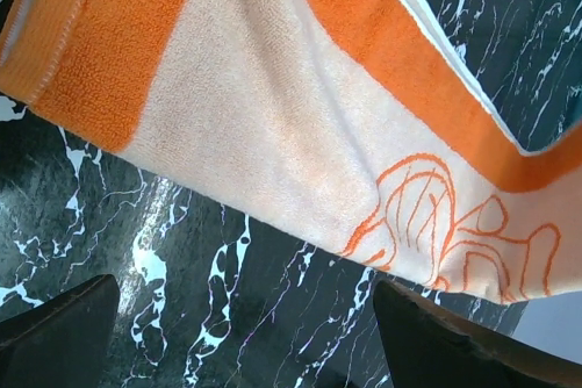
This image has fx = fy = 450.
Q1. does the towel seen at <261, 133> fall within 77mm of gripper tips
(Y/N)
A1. N

